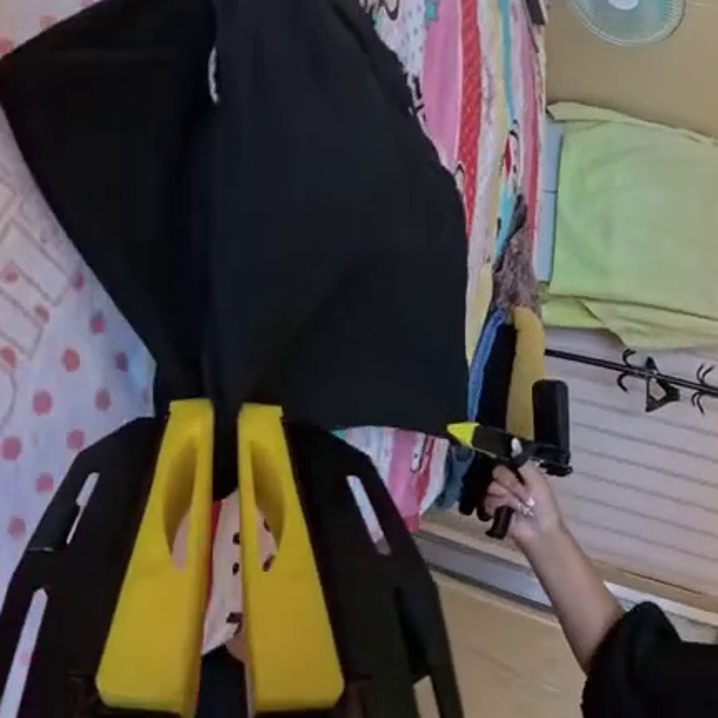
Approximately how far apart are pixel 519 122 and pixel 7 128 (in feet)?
3.412

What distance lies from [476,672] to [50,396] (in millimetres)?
1531

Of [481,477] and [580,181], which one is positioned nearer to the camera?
[481,477]

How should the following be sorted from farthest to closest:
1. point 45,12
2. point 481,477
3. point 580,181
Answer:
point 580,181
point 481,477
point 45,12

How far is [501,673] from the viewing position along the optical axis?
1.254m

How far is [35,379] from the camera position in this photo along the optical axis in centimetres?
13.5

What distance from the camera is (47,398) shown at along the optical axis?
139 millimetres

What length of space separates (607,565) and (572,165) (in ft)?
6.289

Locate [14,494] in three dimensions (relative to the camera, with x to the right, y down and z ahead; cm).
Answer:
(-11.7, 4.6, 12.7)

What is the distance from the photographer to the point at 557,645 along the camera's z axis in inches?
58.15

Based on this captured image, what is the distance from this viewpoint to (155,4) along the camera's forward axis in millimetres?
150

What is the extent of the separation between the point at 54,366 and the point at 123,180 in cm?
7.2

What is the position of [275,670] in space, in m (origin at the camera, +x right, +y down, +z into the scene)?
(-0.010, 0.046, 0.059)

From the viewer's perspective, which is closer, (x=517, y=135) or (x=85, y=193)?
(x=85, y=193)

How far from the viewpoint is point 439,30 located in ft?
1.576

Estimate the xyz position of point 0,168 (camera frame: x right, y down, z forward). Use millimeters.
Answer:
(-110, -67, 117)

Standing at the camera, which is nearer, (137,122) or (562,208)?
(137,122)

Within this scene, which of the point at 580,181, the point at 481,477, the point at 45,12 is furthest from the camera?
the point at 580,181

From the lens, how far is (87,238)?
0.459ft

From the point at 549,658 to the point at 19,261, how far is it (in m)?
1.806

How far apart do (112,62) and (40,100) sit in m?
0.037

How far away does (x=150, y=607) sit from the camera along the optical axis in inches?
2.48

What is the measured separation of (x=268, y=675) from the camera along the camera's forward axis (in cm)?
5.8
